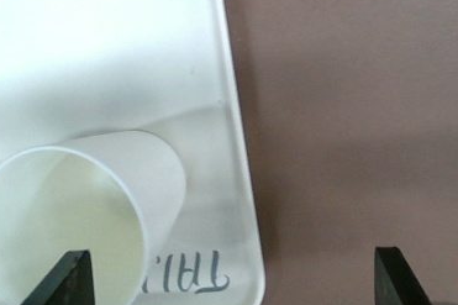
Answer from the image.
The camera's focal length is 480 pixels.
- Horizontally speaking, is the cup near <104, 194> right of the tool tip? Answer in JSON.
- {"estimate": false}
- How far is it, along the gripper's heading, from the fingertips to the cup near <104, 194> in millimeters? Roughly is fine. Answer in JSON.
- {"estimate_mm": 111}
